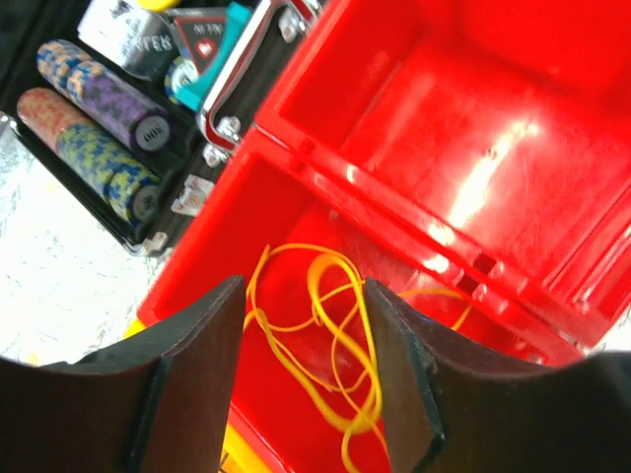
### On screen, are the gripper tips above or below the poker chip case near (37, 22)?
The gripper tips appear below the poker chip case near (37, 22) in the photo.

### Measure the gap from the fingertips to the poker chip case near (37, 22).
The Euclidean distance from the gripper fingertips to the poker chip case near (37, 22) is 35.6 cm.

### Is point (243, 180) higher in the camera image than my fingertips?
Yes.

